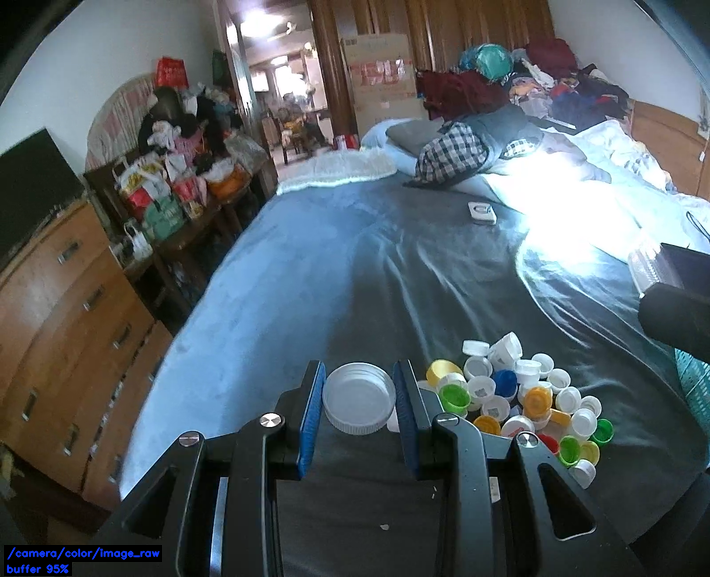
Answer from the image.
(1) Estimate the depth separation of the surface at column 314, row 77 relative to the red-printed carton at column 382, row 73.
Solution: The gap is 208.3 centimeters.
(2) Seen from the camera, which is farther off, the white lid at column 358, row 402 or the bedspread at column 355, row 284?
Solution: My answer is the bedspread.
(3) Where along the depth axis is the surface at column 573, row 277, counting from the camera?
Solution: Estimated at 38.1 centimeters.
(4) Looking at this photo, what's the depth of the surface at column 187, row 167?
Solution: About 116.2 centimeters.
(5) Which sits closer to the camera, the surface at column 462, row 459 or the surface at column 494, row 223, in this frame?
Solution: the surface at column 462, row 459
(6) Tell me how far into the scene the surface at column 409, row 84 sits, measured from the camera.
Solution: Depth: 124.5 centimeters.
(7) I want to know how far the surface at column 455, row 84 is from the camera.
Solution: The depth is 118.0 centimeters.
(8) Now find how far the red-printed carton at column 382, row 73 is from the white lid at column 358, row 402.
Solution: roughly 181.3 centimeters
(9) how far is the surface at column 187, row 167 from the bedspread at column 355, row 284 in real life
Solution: 137.7 centimeters or so.
